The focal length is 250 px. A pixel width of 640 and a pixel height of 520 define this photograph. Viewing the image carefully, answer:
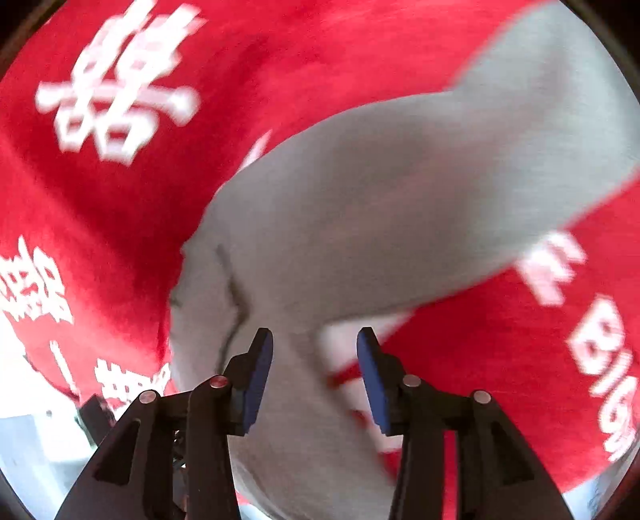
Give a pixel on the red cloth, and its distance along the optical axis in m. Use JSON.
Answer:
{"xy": [119, 199], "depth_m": 0.223}

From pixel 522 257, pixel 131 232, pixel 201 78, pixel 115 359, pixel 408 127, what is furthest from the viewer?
pixel 115 359

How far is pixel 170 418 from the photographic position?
0.208 ft

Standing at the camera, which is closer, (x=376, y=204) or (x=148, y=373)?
(x=376, y=204)

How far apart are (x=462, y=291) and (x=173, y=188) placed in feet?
1.009

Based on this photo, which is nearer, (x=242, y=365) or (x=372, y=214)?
(x=242, y=365)

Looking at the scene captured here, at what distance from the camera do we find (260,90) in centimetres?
19.4

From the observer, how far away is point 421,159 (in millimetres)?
119

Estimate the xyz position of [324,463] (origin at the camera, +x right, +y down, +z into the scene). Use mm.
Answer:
(8, 142, 143)

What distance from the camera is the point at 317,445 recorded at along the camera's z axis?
0.148 metres

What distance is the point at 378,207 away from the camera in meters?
0.136

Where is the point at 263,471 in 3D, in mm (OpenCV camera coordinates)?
(-50, 201, 185)

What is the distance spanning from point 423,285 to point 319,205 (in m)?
0.088

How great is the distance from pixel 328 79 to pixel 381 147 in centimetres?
8.8

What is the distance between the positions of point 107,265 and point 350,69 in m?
0.388

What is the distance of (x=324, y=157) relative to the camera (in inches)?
6.32

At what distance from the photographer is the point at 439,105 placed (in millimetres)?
109

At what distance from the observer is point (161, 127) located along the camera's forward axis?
0.622ft
